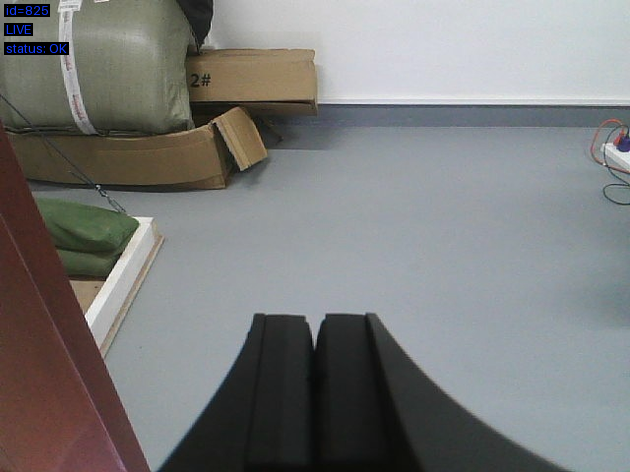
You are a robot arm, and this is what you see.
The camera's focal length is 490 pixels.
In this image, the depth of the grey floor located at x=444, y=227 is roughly 1.7 metres.
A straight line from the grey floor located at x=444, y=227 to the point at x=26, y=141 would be 1.5 metres long.
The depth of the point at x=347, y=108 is 2.3 metres.
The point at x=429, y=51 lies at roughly 2.1 metres from the camera.
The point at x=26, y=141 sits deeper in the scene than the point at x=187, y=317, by 0.4 metres.
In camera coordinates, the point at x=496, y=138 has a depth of 2.2 metres.
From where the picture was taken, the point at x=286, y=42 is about 2.1 metres away.
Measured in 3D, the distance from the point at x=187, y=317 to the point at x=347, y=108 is 1.3 metres.
